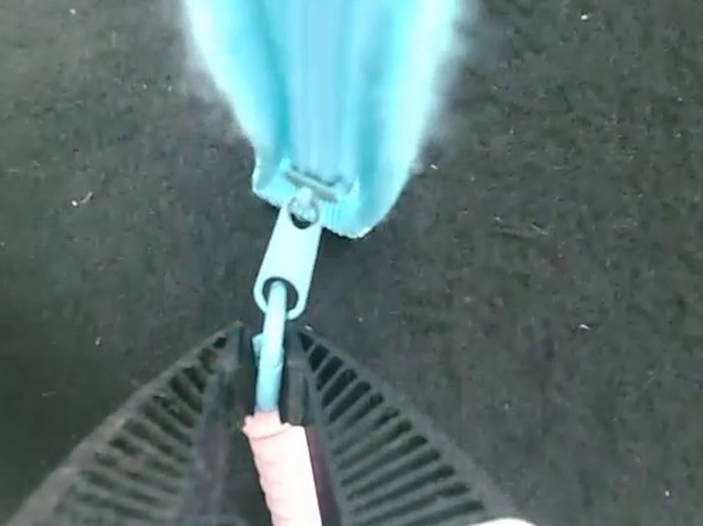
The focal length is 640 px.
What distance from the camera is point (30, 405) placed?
0.135 meters

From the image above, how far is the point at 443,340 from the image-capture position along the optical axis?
0.154m

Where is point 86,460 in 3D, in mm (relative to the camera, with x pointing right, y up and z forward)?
(-38, -29, 91)

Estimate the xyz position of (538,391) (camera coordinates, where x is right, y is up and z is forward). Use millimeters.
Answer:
(45, -31, 158)

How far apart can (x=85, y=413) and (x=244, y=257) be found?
0.160ft

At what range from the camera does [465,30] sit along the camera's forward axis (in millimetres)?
160

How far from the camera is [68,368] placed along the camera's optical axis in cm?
13.7

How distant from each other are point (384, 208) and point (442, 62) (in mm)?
39

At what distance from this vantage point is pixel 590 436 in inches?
6.26

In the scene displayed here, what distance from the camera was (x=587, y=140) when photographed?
6.44 inches

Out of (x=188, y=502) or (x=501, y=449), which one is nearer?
(x=188, y=502)

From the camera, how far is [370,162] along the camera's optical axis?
144mm

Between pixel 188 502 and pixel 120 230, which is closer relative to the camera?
pixel 188 502

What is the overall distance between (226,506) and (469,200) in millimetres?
91

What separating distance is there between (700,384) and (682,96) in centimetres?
7.2

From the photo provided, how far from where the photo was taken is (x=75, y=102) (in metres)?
0.141

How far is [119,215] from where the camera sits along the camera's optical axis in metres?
0.141

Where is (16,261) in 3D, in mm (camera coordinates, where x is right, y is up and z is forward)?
(-73, 0, 136)

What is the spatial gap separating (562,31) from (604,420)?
96 mm

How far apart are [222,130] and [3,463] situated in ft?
0.286
